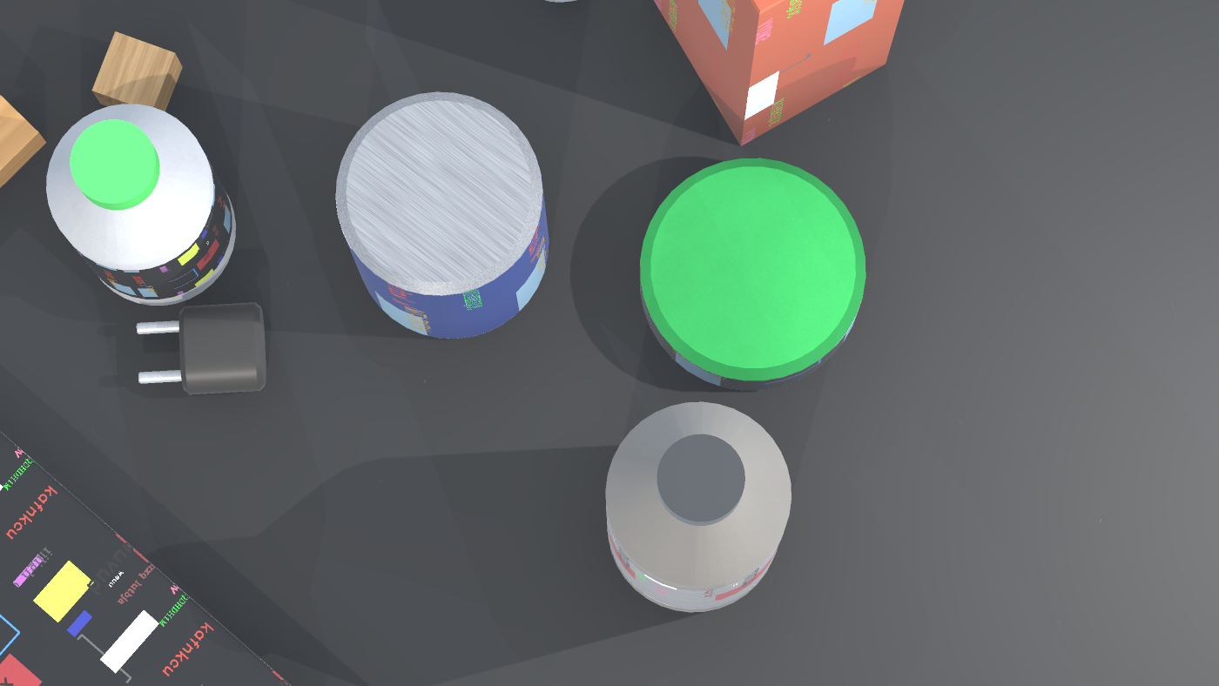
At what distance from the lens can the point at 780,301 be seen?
1.431m

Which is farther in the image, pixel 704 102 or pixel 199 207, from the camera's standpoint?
pixel 704 102

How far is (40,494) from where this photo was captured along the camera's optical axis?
4.707 ft

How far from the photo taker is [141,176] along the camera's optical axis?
133.9 centimetres

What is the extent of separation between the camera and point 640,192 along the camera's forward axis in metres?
1.473

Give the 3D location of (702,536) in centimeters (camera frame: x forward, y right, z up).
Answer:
(131.7, 3.2, -6.7)

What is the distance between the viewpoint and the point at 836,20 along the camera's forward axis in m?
1.343

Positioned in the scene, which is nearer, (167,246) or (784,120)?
(167,246)

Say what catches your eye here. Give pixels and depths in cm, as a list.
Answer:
- block (137, 74): 145.6 cm

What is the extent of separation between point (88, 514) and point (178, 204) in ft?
0.454

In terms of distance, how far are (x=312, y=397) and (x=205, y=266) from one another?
0.068 meters

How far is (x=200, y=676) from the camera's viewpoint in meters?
1.424

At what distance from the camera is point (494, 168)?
136.3 centimetres

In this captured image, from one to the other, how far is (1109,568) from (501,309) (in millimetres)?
251

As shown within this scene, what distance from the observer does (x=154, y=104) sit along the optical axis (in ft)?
4.771

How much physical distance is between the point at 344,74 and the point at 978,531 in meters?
0.301

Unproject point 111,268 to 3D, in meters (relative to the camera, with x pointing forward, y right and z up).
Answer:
(1.389, -0.181, 0.027)
